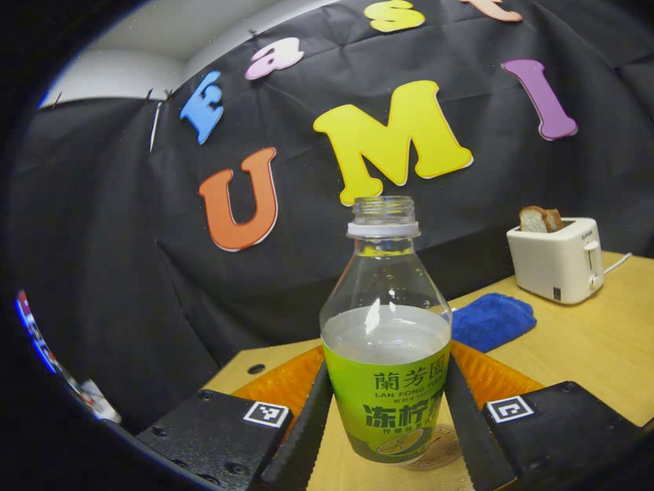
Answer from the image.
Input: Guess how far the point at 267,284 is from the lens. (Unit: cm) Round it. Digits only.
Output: 63
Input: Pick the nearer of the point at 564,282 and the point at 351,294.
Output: point at 351,294
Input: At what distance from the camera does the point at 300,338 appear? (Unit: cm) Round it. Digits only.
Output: 65
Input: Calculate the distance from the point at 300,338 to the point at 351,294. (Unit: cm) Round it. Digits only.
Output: 61
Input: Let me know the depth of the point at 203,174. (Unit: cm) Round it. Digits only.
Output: 70
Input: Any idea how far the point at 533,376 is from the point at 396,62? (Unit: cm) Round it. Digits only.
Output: 83
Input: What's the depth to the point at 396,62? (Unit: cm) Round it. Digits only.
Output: 49
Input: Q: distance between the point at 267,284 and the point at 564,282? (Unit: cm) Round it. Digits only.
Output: 66
